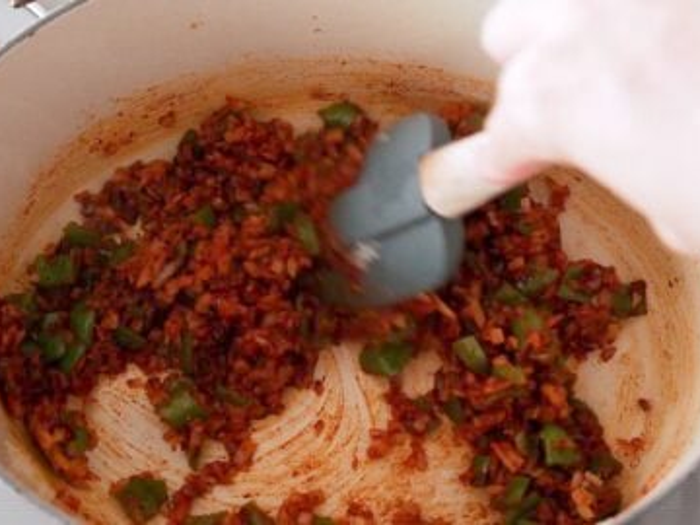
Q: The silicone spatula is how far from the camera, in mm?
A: around 648 millimeters
